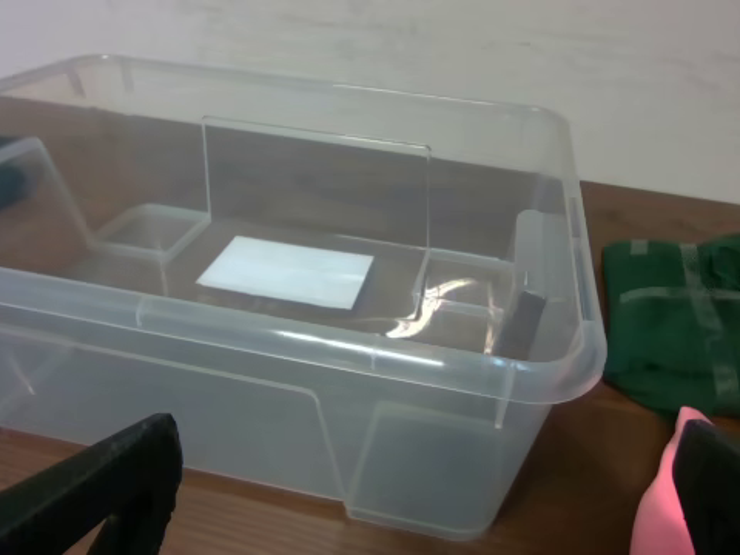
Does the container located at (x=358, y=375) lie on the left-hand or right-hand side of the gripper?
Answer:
Left
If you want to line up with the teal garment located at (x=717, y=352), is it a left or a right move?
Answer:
Right
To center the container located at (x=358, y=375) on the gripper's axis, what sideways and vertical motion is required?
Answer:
1.0 inches left; 1.4 inches down
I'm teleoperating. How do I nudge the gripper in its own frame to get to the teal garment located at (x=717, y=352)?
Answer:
7.1 inches right; 4.0 inches down; 7.6 inches forward
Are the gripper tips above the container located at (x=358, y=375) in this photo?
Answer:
No
